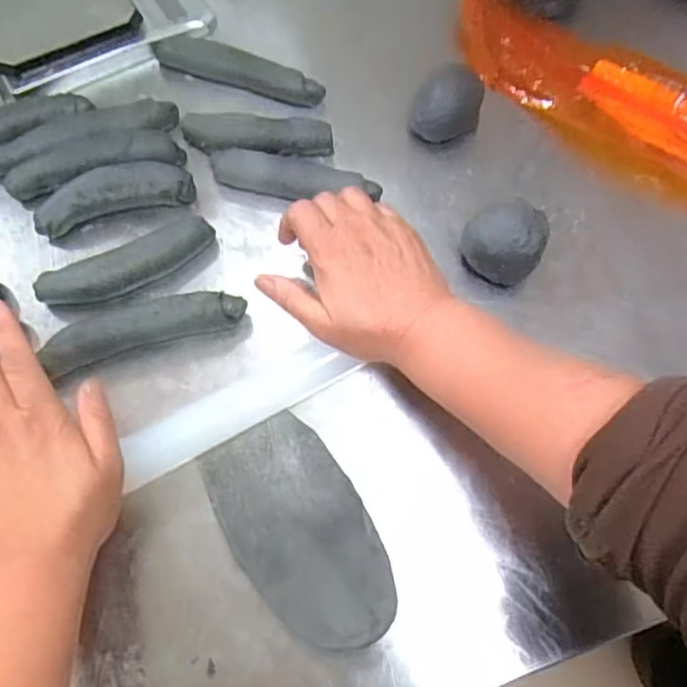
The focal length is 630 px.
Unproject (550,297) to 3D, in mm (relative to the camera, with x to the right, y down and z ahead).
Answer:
(152, -34, 465)

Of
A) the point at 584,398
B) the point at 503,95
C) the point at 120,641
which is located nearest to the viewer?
the point at 584,398

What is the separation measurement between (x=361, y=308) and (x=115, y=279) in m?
0.182

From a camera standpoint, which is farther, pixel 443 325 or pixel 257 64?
pixel 257 64

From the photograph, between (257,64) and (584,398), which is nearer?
(584,398)

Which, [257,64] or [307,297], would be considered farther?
[257,64]

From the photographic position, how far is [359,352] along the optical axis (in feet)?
1.275

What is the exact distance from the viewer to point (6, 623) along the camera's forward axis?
0.299 m

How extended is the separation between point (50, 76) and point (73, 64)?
2.1 centimetres

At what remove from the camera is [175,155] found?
19.75 inches

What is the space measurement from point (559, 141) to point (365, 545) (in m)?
0.360

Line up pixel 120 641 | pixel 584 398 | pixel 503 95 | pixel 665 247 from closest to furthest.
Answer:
pixel 584 398 < pixel 120 641 < pixel 665 247 < pixel 503 95

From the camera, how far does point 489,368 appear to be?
343 millimetres

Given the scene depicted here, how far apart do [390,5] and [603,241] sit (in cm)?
31.6

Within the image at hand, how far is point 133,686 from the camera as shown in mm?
362

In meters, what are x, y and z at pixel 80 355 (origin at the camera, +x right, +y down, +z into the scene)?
(-0.177, 0.008, 0.425)

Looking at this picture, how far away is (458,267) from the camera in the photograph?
470 millimetres

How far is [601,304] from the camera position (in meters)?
0.467

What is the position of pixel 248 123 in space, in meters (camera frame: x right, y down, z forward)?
(-0.074, -0.172, 0.494)

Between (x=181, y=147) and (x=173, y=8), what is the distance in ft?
0.479

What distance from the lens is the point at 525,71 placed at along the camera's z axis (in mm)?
537

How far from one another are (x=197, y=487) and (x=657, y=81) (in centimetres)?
49.7

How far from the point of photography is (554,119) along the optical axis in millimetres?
525
